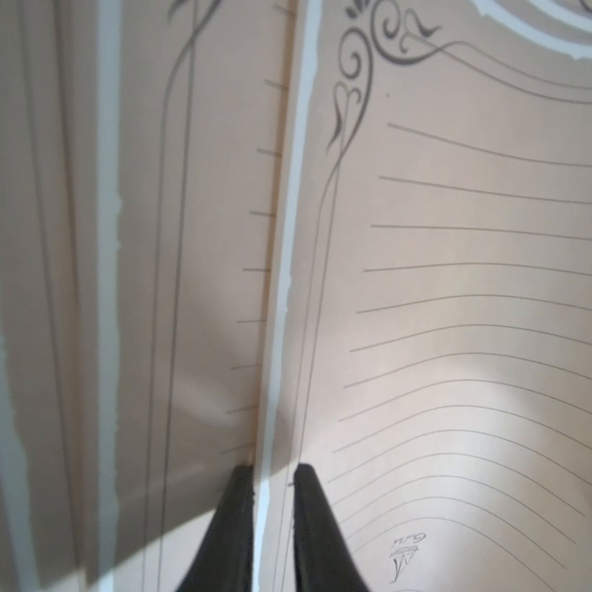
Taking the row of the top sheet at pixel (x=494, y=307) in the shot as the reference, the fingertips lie below it.
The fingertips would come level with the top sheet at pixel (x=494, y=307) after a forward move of 2 inches.
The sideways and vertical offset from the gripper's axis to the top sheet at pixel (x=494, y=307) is 3 inches right and 1 inch up.
